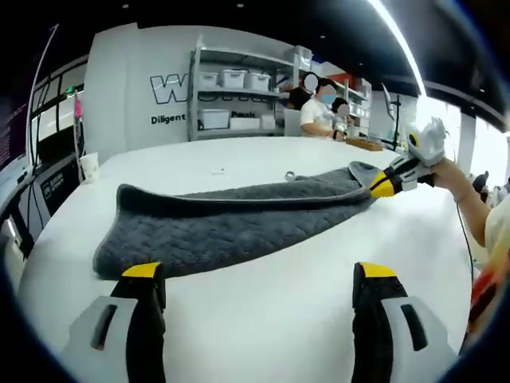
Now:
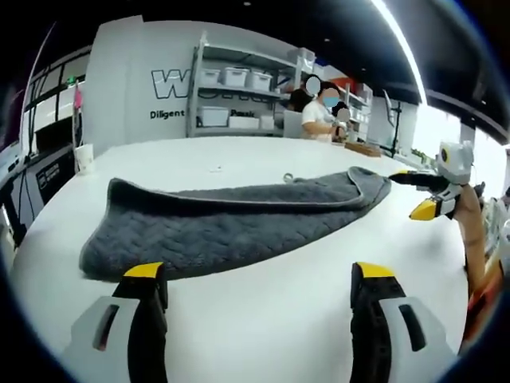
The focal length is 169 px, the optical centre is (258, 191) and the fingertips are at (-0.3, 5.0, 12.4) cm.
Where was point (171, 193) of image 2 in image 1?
[178, 196]
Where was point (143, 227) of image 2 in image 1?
[152, 229]
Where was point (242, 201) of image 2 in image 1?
[245, 199]
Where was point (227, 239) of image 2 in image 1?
[232, 236]
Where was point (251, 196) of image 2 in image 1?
[253, 195]
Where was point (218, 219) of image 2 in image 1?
[223, 218]
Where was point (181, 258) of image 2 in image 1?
[189, 255]
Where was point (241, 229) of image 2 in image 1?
[245, 226]
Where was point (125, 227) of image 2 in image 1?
[135, 230]
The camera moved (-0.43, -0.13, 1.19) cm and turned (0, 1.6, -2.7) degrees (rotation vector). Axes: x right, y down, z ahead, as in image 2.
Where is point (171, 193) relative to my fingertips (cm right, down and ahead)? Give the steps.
In image 1: (178, 196)
Lens distortion: small
Without the rotation = (178, 196) rotated by (0, -1.6, 2.7) degrees = (172, 192)
Shift in x = 172 - 171 = 1 px, too small to triangulate
Depth by eye ≈ 22.0 cm
Right of the camera ≈ -12.5 cm
Down from the camera ≈ 0.2 cm
From the fingertips = (right, down, depth) - fingertips = (-12.5, 0.2, 22.0) - (-0.3, 5.0, 12.4) = (-12.2, -4.8, 9.6) cm
If I closed now, would that point be between the fingertips? no
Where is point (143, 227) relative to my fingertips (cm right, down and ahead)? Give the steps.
In image 1: (152, 229)
Lens distortion: too large to triangulate
Depth by eye ≈ 17.1 cm
Right of the camera ≈ -14.2 cm
Down from the camera ≈ 4.5 cm
From the fingertips = (right, down, depth) - fingertips = (-14.2, 4.5, 17.1) - (-0.3, 5.0, 12.4) = (-13.9, -0.5, 4.7) cm
If I closed now, would that point be between the fingertips? no
